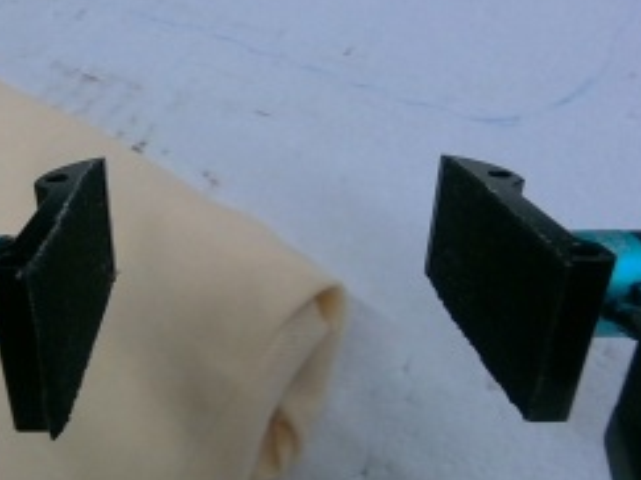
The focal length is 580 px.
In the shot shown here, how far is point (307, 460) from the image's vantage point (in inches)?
5.40

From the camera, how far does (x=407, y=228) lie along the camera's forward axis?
16.7 centimetres

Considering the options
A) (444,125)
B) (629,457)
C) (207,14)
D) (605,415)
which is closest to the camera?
(629,457)

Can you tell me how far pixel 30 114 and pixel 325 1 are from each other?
0.120m

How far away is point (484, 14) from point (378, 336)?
0.408ft

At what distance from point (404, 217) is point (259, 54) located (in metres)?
0.087

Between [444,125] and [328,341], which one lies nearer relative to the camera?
[328,341]

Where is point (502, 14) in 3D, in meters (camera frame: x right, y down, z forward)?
(0.061, -0.077, 0.207)

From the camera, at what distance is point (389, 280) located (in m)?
0.160

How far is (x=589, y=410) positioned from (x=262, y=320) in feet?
0.247

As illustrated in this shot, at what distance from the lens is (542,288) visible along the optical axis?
84 mm

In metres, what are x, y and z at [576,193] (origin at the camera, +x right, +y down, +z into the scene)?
(0.068, -0.013, 0.168)

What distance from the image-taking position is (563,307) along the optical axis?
0.267 ft

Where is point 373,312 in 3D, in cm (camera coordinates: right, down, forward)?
(1.3, 1.9, 15.5)

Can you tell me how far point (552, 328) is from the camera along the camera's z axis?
0.083 meters

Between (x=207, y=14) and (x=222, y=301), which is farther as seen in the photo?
(x=207, y=14)

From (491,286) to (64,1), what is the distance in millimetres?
234

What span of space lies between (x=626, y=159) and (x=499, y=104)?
0.038 metres

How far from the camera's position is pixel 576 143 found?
0.176 metres

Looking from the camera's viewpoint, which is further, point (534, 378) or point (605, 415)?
point (605, 415)

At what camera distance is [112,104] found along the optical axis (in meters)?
0.204

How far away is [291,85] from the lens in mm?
201

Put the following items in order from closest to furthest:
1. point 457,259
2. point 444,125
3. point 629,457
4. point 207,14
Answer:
1. point 629,457
2. point 457,259
3. point 444,125
4. point 207,14
